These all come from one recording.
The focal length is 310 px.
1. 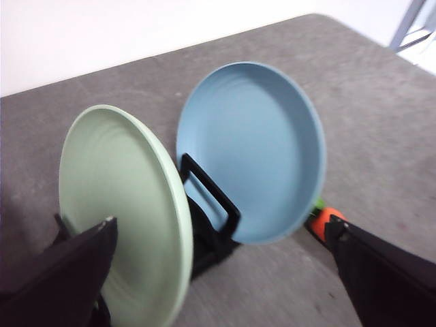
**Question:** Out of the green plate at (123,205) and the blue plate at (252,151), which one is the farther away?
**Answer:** the blue plate

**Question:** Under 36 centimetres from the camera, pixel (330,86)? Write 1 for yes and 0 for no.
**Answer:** 0

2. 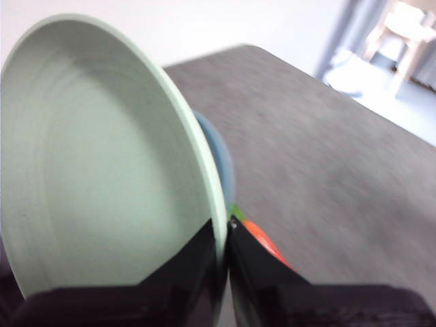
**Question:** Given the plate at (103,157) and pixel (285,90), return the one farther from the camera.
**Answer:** pixel (285,90)

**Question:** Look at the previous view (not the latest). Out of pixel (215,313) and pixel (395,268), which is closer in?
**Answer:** pixel (395,268)

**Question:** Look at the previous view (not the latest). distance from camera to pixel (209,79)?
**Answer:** roughly 37.4 centimetres

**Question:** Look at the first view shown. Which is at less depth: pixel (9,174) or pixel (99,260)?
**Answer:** pixel (99,260)

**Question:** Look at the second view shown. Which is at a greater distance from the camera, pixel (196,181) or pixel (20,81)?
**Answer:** pixel (20,81)

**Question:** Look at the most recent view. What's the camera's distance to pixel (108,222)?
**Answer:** roughly 19.0 centimetres

